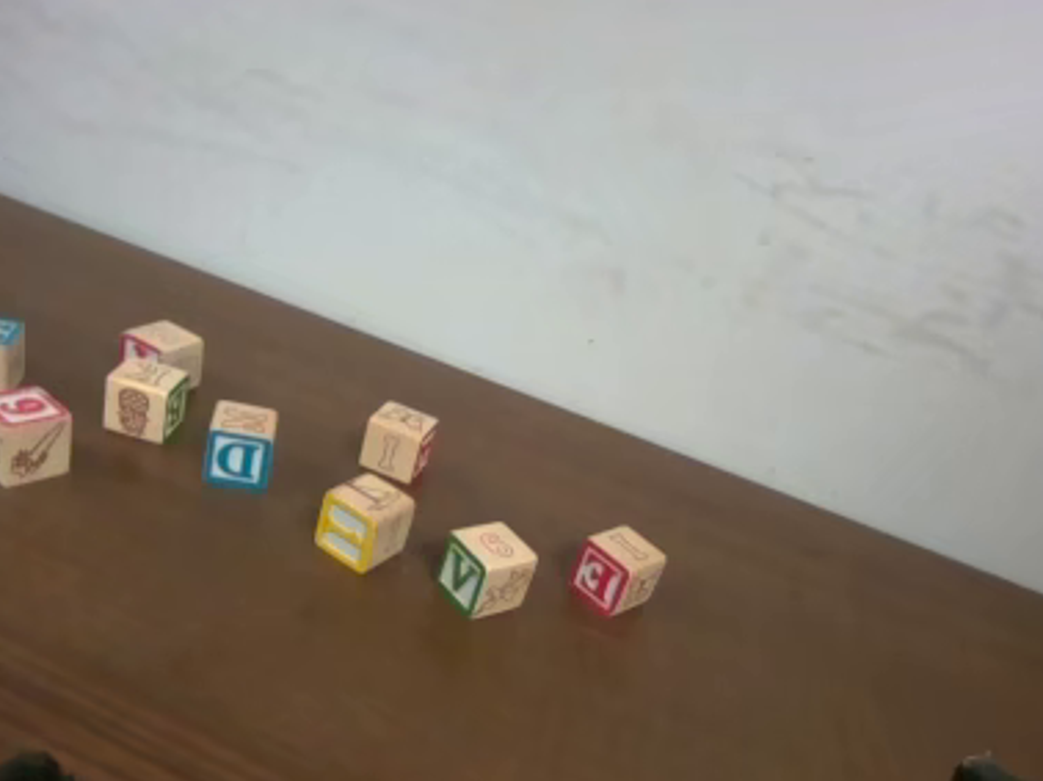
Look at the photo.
(1) The light-wood block at [616, 572] — how wide is it in reality? Use a full sentence.
Solution: The real width of the light-wood block at [616, 572] is roughly 3.9 centimetres.
(2) depth of the light-wood block at [616, 572]
Use a full sentence.
Solution: The camera sees the light-wood block at [616, 572] at a depth of 42.4 centimetres.
(3) What's the range from the camera to the cube at [23, 423]? Use a full sentence.
Solution: From the lens, the cube at [23, 423] is about 38.0 centimetres away.
